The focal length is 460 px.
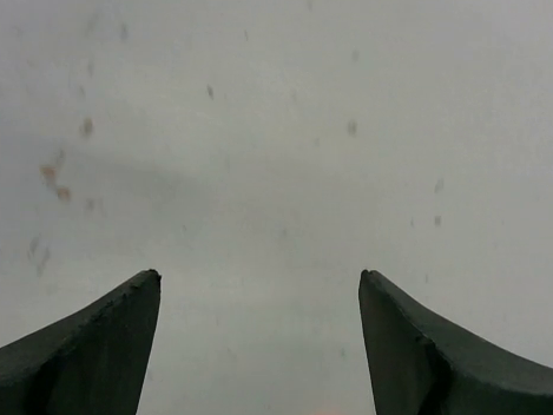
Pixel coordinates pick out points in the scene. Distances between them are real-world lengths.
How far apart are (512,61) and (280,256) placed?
0.762 feet

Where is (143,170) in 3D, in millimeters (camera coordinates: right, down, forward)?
(-76, -21, 267)

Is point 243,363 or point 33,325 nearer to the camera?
point 33,325

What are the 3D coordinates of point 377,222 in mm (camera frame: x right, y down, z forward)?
(74, 11, 332)

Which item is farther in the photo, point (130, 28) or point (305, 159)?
point (305, 159)

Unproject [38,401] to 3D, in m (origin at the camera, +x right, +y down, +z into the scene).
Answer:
(-0.037, 0.030, 0.072)

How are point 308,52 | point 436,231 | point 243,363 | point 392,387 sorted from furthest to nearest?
point 436,231 → point 243,363 → point 308,52 → point 392,387

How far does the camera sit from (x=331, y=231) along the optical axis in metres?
0.319

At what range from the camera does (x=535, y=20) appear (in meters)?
0.343

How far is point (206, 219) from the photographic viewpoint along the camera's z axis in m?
0.286

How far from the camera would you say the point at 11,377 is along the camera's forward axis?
0.074 metres

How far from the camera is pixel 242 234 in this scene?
0.296 m

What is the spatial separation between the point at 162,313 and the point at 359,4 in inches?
9.12

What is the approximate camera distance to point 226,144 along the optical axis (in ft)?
0.919

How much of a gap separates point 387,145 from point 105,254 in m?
0.197

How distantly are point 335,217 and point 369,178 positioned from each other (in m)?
0.037

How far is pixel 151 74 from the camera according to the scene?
257 mm

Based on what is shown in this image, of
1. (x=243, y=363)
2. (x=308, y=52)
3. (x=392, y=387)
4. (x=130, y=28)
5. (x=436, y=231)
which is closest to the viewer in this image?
(x=392, y=387)

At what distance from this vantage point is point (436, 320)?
0.354 feet

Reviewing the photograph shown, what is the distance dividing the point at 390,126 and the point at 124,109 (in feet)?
0.574

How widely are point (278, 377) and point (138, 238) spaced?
14.5 centimetres

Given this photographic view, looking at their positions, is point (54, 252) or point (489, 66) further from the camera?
point (489, 66)

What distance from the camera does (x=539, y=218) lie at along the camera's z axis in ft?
1.283
